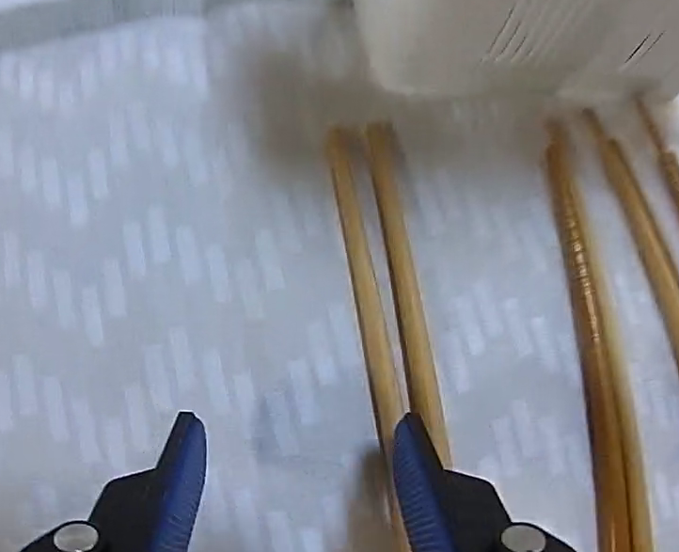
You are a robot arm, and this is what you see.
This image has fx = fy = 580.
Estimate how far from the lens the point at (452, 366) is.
Approx. 0.150 metres.

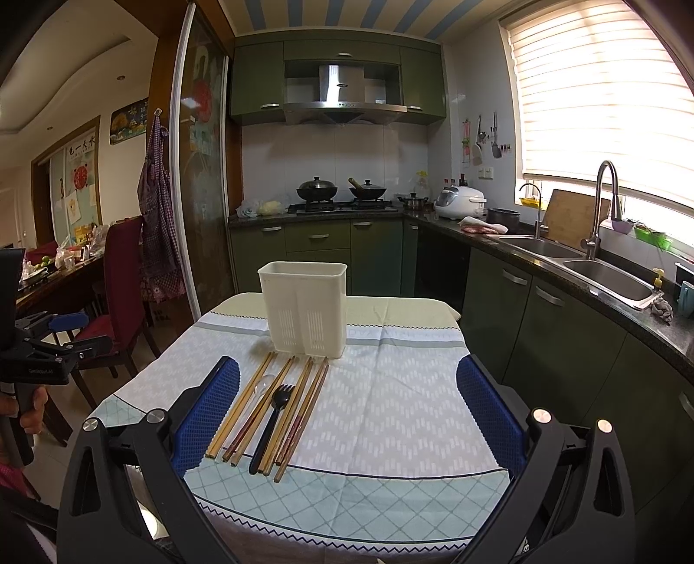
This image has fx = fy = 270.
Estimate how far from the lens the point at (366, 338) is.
Approx. 0.527 metres.

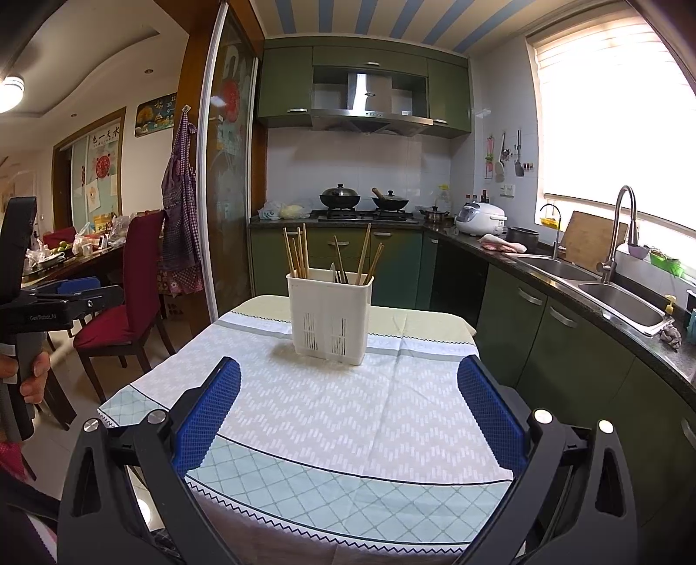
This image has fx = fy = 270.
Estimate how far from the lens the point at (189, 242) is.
Approx. 1.233 metres.

